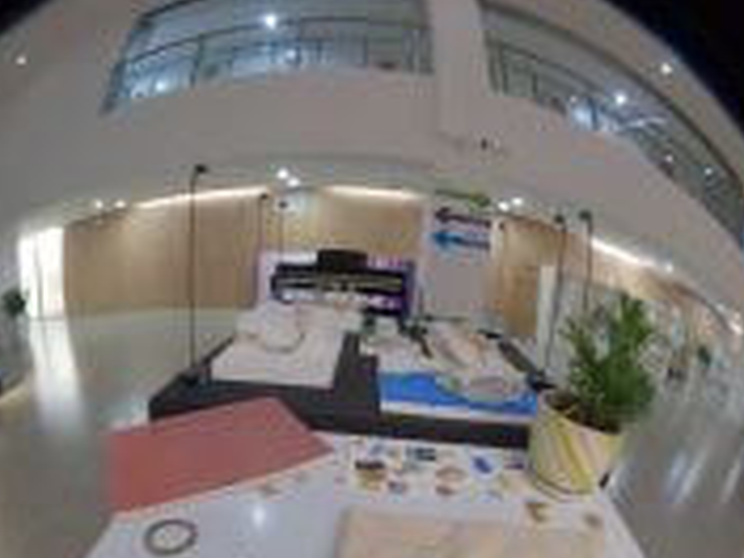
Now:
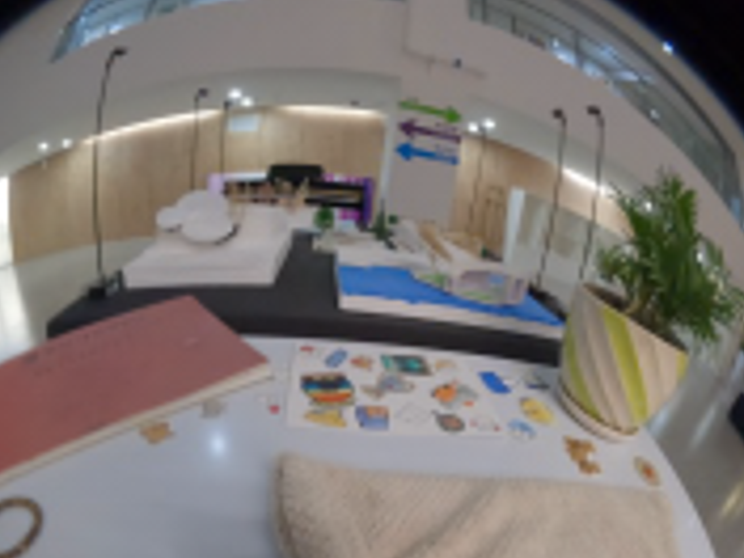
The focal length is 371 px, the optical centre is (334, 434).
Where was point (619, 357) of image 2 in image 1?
[561, 444]
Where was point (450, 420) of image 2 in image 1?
[445, 490]
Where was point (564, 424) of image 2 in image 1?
[527, 491]
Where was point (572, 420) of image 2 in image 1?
[535, 488]
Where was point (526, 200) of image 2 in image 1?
[556, 276]
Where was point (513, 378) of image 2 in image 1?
[496, 461]
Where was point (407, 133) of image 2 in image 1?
[442, 220]
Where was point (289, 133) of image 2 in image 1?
[334, 213]
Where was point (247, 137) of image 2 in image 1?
[294, 217]
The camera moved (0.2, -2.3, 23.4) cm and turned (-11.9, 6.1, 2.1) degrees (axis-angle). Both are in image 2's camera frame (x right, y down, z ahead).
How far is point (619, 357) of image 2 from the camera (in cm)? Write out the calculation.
In image 1: (561, 444)
Lens distortion: too large to triangulate
Estimated depth: about 28.9 cm
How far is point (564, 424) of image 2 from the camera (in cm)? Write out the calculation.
In image 1: (527, 491)
Lens distortion: too large to triangulate
Estimated depth: about 37.4 cm
